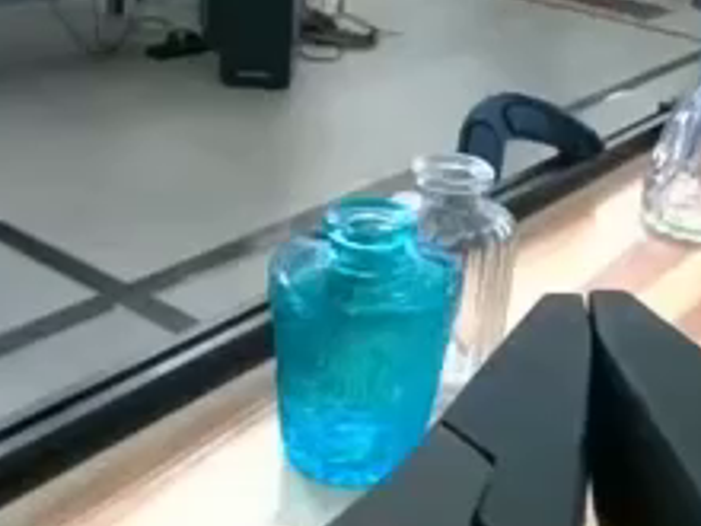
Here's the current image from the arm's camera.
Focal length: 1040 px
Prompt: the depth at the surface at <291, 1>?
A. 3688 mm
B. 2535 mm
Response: A

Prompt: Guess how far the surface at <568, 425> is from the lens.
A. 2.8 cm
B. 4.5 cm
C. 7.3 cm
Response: C

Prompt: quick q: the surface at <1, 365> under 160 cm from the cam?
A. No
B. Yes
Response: A

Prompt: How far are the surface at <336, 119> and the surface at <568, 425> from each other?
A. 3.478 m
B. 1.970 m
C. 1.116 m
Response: A

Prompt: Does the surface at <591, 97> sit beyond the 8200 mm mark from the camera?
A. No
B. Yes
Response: A

